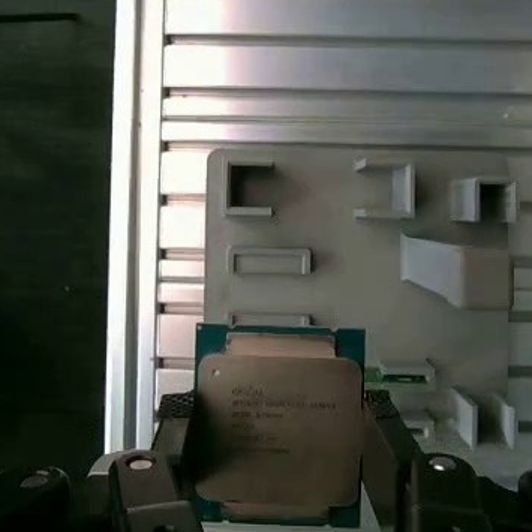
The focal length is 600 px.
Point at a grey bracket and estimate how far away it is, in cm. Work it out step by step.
Position in the image: (465, 274)
Edge pixels: (451, 303), (459, 246)
Apparent span = √((459 − 451)² + (303 − 246)²) = 58 px
Actual span ≈ 2.9 cm
Distance from the camera = focal length × actual span ÷ apparent span = 600 × 2.9 ÷ 58 = 30.0 cm
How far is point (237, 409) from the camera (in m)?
0.153
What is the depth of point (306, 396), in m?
0.153
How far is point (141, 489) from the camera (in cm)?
10.1
